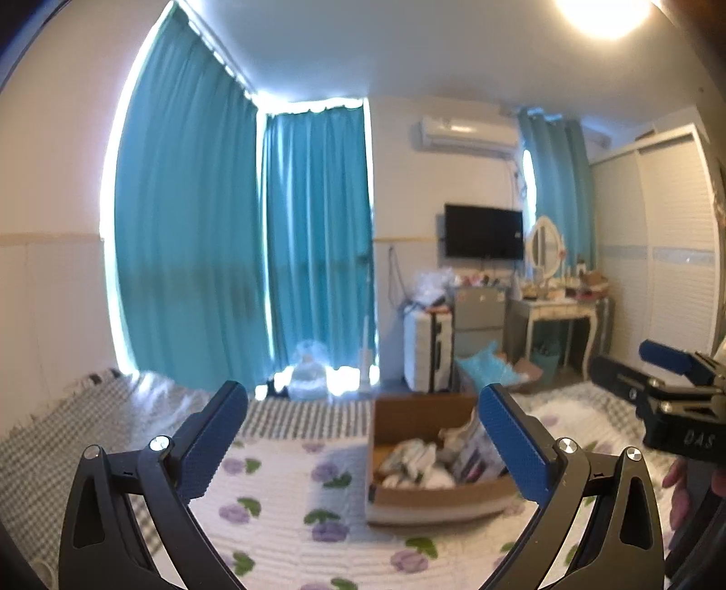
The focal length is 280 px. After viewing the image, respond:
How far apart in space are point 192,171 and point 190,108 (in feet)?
1.248

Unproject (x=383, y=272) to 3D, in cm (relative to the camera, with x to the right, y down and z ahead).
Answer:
(18.6, -26.0, 221.5)

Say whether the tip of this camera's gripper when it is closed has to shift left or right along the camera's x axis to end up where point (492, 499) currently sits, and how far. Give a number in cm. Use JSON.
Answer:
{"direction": "right", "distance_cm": 16.7}

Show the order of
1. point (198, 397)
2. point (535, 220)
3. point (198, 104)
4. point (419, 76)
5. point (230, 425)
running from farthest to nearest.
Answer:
point (535, 220) → point (419, 76) → point (198, 104) → point (198, 397) → point (230, 425)

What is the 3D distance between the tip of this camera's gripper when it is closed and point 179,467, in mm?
90

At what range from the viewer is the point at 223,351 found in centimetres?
155.2

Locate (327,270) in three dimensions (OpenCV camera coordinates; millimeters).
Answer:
(-264, -285, 2235)

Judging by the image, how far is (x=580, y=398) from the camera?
45.6cm

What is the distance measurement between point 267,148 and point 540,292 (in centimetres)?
258.4

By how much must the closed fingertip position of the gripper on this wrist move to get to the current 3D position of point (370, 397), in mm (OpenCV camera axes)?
(81, 659, 1917)

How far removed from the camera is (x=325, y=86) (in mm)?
1779

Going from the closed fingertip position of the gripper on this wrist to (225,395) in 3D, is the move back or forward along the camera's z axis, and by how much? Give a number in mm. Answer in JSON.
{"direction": "back", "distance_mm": 37}

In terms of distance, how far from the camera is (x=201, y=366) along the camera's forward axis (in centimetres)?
130.7

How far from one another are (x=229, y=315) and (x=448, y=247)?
1.660 meters

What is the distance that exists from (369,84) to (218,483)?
8.459 feet

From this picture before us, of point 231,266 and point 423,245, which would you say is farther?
point 423,245

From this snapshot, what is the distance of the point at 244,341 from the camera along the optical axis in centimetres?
184.8

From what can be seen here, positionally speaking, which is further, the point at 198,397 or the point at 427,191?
the point at 427,191

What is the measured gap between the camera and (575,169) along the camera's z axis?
189.9cm

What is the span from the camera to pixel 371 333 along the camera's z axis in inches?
92.04

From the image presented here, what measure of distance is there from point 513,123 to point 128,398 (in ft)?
10.560

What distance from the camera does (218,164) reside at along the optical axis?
142.4 cm

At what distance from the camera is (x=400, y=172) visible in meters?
2.083

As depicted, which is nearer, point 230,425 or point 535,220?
point 230,425

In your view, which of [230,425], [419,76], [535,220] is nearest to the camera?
[230,425]

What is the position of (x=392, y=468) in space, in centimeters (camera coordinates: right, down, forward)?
(4.9, 24.6, 37.2)

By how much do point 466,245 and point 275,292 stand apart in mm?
1603
